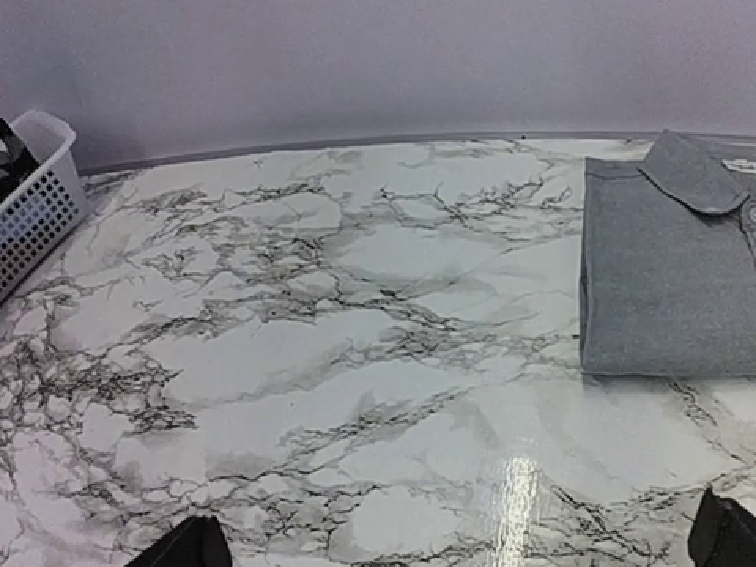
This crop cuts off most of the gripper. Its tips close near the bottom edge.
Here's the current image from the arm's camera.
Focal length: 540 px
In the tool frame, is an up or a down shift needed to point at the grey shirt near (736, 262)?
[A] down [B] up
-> [A]
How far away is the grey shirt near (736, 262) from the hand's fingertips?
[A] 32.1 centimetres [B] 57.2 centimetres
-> [A]
